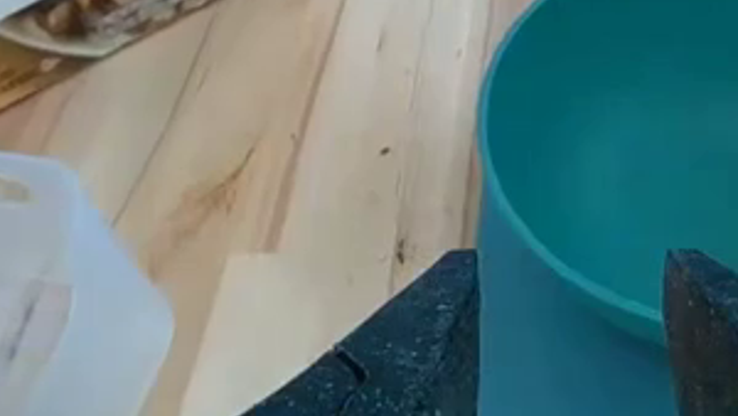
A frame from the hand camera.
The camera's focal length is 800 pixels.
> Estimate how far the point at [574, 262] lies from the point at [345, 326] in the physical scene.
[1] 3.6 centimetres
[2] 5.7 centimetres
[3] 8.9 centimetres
[3] 8.9 centimetres
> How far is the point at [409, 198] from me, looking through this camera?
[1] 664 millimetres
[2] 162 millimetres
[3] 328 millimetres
[3] 328 millimetres
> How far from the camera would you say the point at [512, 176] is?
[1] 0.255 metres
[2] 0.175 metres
[1] 0.255 metres
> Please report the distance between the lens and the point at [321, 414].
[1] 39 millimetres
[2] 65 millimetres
[2] 65 millimetres
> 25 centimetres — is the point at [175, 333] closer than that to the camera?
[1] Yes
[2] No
[2] No
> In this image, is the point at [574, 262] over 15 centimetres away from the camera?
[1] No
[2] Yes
[2] Yes
